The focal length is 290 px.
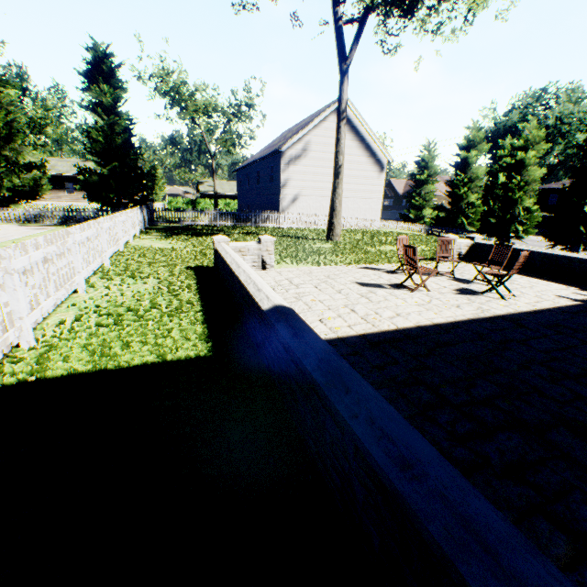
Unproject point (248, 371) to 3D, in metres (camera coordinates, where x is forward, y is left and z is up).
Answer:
(3.69, 0.57, -0.97)

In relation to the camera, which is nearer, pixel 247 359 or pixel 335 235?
pixel 247 359

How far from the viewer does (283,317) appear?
10.5 ft

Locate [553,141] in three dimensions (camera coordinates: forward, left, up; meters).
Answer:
(60.59, -53.68, 31.34)

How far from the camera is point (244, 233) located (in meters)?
18.5

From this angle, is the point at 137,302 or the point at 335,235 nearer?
the point at 137,302

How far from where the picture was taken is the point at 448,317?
5.68 meters

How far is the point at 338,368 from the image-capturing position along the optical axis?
7.30ft

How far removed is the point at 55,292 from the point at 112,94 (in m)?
22.7

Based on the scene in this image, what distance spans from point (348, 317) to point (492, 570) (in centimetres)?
449

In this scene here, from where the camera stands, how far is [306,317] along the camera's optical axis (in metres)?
5.42

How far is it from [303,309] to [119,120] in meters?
25.2

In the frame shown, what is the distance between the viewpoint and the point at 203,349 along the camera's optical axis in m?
4.14

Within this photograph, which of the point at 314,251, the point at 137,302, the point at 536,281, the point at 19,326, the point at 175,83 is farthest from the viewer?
the point at 175,83

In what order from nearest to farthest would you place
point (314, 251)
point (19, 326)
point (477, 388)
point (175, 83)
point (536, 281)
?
point (477, 388) → point (19, 326) → point (536, 281) → point (314, 251) → point (175, 83)

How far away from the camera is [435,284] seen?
8047 millimetres

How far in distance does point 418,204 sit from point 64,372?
37820 millimetres

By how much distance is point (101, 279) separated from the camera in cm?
758

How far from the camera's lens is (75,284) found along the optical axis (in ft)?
19.9

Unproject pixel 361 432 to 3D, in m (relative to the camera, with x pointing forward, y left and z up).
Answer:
(1.69, -0.39, -0.80)

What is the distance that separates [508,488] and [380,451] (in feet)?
5.01

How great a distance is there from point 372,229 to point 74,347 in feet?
81.0

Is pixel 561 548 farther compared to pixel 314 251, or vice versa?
pixel 314 251
